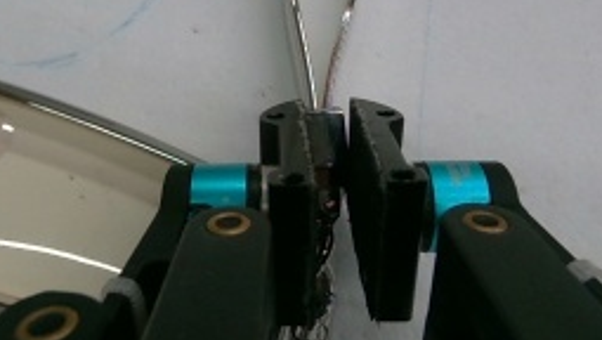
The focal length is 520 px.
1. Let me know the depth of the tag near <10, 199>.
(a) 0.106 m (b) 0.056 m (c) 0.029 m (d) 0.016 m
(a)
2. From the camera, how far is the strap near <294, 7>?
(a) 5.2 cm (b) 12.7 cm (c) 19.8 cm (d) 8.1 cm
(b)
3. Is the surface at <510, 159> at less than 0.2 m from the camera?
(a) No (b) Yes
(b)
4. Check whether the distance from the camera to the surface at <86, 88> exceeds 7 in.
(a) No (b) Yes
(a)
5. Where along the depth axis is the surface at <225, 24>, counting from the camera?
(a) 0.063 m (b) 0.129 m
(b)
